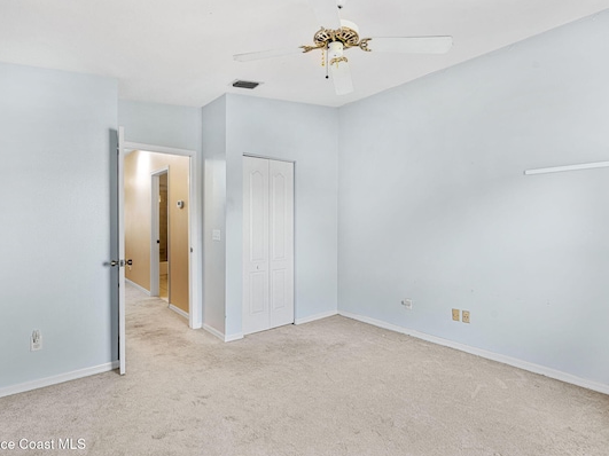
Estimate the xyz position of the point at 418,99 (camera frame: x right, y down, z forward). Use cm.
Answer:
(117, -133, 398)

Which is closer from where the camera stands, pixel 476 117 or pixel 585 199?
pixel 585 199

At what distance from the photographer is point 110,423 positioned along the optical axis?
2.46 m

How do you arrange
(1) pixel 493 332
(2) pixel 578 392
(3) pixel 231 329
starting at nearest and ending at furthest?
1. (2) pixel 578 392
2. (1) pixel 493 332
3. (3) pixel 231 329

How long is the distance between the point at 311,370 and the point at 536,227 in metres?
2.17

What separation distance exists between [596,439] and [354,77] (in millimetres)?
3285

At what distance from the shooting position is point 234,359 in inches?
140

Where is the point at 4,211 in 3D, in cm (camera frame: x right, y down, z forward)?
(-230, -13, 290)

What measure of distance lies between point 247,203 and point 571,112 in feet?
9.91

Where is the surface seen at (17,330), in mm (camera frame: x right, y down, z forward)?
(-2228, 796, 2962)

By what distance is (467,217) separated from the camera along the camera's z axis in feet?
11.8

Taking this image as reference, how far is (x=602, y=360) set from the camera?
2811 millimetres

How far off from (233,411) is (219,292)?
1.73 meters

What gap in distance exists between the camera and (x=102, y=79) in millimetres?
3327

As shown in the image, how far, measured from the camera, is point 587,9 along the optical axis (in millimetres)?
2641

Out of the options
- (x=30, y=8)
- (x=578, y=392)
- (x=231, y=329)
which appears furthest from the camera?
(x=231, y=329)

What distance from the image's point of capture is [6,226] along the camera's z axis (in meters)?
2.91

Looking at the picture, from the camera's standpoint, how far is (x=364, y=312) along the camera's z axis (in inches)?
183

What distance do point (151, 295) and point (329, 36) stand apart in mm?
5524

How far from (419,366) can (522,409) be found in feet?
2.85

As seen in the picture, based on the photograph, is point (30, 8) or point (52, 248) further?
point (52, 248)

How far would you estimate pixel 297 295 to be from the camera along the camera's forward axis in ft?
15.3

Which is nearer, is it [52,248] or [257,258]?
[52,248]
